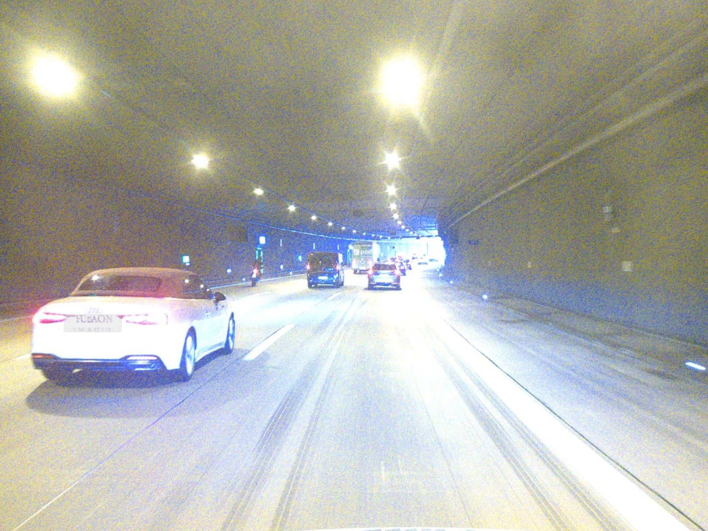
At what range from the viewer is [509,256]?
29.0 metres

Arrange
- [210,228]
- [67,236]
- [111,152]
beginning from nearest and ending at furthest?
[111,152] < [67,236] < [210,228]

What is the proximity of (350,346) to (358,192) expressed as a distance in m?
27.5

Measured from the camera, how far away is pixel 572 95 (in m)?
16.9

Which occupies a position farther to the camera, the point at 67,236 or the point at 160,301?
the point at 67,236

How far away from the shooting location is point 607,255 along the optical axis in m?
16.3

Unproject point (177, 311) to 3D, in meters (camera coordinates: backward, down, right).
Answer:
(-8.71, 0.52, -2.12)

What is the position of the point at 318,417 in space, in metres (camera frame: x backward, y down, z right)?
(-7.08, 1.42, -0.34)

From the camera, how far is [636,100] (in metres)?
13.4

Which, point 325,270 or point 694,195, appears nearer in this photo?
point 694,195

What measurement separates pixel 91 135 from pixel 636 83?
14684mm

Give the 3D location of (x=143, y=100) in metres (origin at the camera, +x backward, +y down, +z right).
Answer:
(-16.48, -3.57, -4.77)

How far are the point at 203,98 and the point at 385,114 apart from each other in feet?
15.5

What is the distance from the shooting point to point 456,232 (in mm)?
52309

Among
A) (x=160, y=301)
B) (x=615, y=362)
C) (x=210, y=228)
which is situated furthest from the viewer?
(x=210, y=228)

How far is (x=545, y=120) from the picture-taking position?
19.9m

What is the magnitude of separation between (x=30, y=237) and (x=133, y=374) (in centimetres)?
1722

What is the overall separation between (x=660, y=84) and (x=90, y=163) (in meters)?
19.3

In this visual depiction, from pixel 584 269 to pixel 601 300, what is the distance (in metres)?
1.51

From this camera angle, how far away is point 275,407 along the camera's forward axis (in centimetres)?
766

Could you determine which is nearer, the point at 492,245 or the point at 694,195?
the point at 694,195

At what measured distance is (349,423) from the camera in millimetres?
6845

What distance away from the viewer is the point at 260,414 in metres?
7.28
